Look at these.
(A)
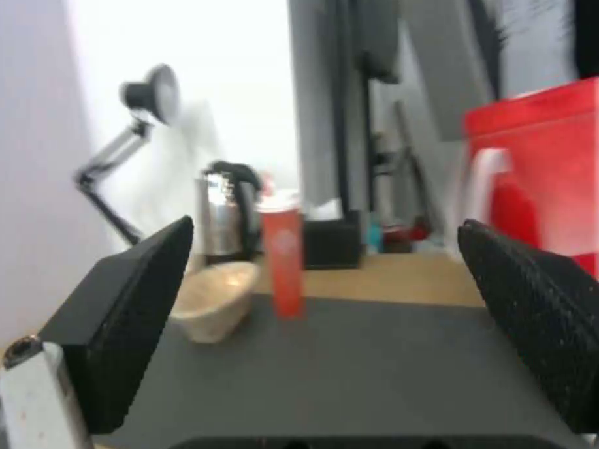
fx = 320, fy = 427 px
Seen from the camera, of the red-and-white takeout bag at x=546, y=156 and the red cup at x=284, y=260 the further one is the red cup.
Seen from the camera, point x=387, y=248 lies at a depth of 140.2 cm.
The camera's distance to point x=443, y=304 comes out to 62.2 cm.
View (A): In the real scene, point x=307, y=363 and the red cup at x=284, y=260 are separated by 16.3 cm, point to point.
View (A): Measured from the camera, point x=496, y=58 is 165.0 cm away.
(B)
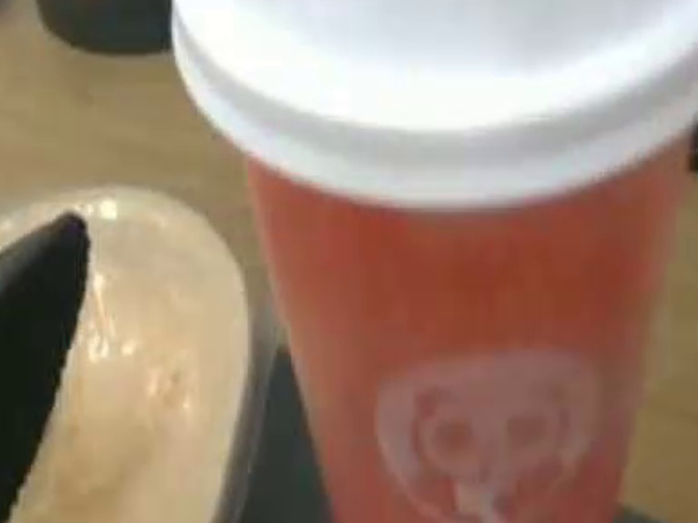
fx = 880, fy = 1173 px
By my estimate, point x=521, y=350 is 12.7 cm from the camera.
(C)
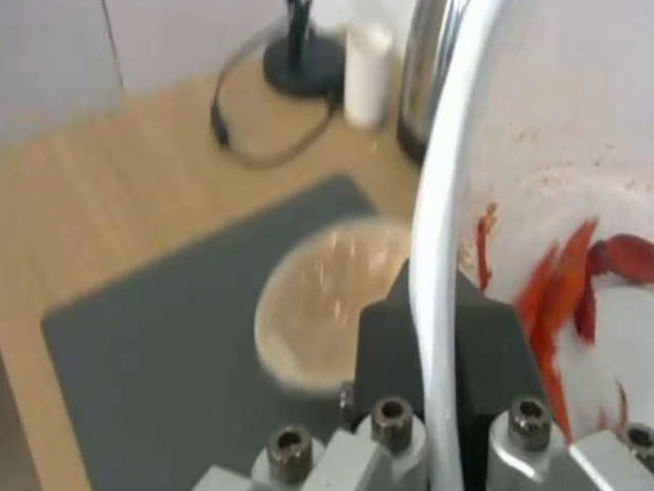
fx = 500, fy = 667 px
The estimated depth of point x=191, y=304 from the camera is 58.2 cm.
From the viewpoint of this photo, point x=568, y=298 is 18.5 cm away.
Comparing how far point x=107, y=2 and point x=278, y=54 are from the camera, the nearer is point x=278, y=54.
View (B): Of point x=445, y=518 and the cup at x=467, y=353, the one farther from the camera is point x=445, y=518.
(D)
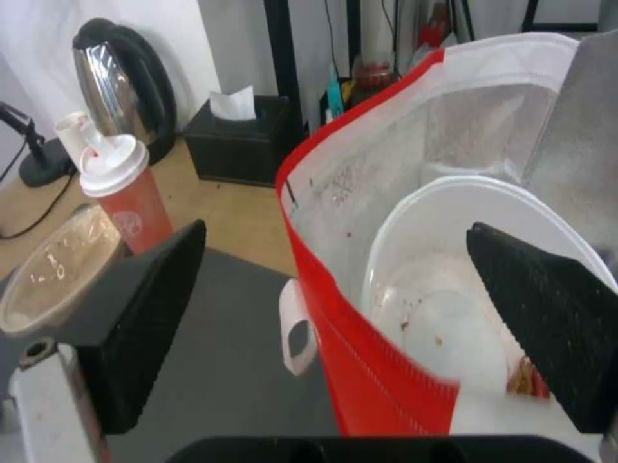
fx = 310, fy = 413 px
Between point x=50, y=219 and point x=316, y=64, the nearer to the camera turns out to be point x=50, y=219.
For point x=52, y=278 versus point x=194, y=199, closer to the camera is point x=52, y=278.
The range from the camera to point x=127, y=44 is 64.5 cm.
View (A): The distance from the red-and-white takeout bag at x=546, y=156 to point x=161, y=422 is 53.2 cm.
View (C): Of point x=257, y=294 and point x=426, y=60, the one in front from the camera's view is point x=257, y=294.
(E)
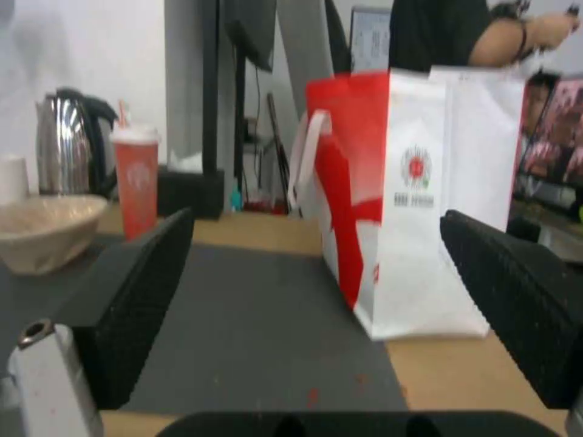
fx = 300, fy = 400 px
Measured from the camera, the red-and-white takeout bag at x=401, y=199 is 40.9 cm away.
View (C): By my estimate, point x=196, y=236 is 64.6 cm from the camera.
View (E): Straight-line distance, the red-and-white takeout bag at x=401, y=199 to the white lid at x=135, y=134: 47.2 cm.
